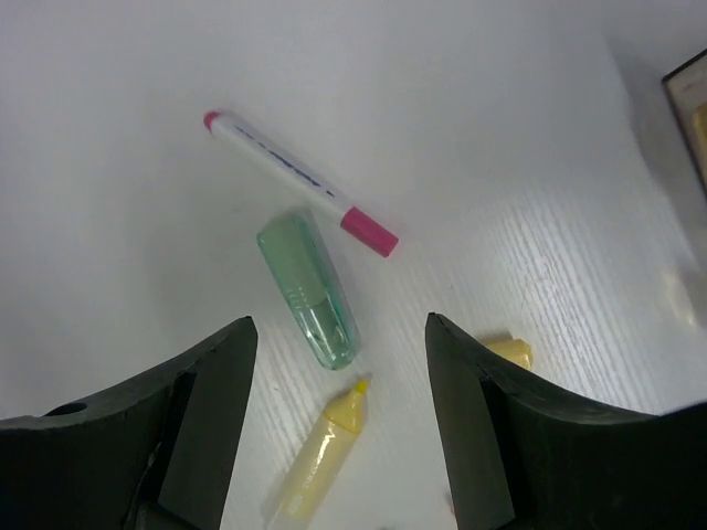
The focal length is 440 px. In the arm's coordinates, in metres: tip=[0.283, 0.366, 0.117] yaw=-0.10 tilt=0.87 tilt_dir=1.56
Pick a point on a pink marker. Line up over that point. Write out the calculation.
Pink marker: pixel (224, 126)
Going straight down, the gripper lands at: (363, 303)
Error right in the picture: about -0.072 m
Error up in the picture: about 0.095 m
Picture right, in the arm's axes = (cos(yaw), sin(yaw)) = (cos(-0.10), sin(-0.10)) = (0.995, -0.100)
Picture up, in the arm's axes = (-sin(yaw), cos(yaw)) = (0.100, 0.995)
Move = error right * picture right + error up * picture up = -0.072 * (0.995, -0.100) + 0.095 * (0.100, 0.995) = (-0.062, 0.102) m
Target = tip + move = (0.283, 0.366) + (-0.062, 0.102) = (0.221, 0.468) m
Distance to move = sqrt((-0.062)^2 + 0.102^2) = 0.119 m
Lined up to begin with (within 0.02 m)? 0.119 >= 0.02, so no
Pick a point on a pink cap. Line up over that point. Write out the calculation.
Pink cap: pixel (357, 223)
Going straight down, the gripper lands at: (363, 303)
Error right in the picture: about -0.001 m
Error up in the picture: about 0.042 m
Picture right, in the arm's axes = (cos(yaw), sin(yaw)) = (cos(-0.10), sin(-0.10)) = (0.995, -0.100)
Picture up, in the arm's axes = (-sin(yaw), cos(yaw)) = (0.100, 0.995)
Move = error right * picture right + error up * picture up = -0.001 * (0.995, -0.100) + 0.042 * (0.100, 0.995) = (0.003, 0.042) m
Target = tip + move = (0.283, 0.366) + (0.003, 0.042) = (0.286, 0.408) m
Distance to move = sqrt(0.003^2 + 0.042^2) = 0.042 m
Lined up to begin with (within 0.02 m)? 0.042 >= 0.02, so no
